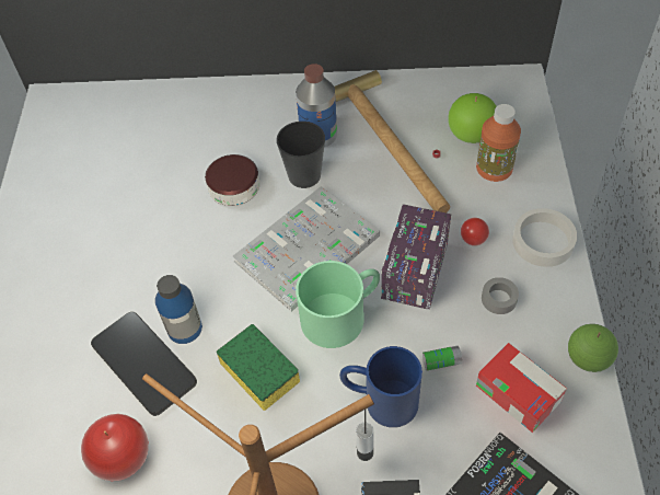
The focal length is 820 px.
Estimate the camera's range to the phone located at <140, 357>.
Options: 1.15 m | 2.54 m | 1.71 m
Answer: 1.15 m
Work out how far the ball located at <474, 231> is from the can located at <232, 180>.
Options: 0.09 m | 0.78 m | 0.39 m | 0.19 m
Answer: 0.39 m
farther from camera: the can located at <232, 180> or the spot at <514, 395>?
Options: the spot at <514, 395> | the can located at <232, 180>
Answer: the can located at <232, 180>
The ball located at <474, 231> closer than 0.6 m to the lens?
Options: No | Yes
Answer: No
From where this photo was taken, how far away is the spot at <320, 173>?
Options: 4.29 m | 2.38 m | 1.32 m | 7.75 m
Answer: 1.32 m
